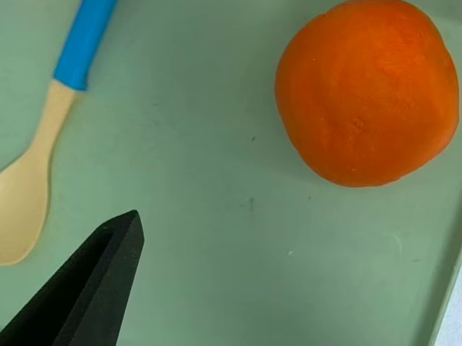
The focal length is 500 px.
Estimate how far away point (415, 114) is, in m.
0.184
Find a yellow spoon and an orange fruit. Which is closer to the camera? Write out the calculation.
Yellow spoon: pixel (2, 220), depth ~ 26.6 cm
Orange fruit: pixel (365, 74), depth ~ 17.9 cm
Compare the depths: 17.9 < 26.6
Closer to the camera: orange fruit
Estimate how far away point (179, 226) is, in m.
0.266
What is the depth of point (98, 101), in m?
0.259
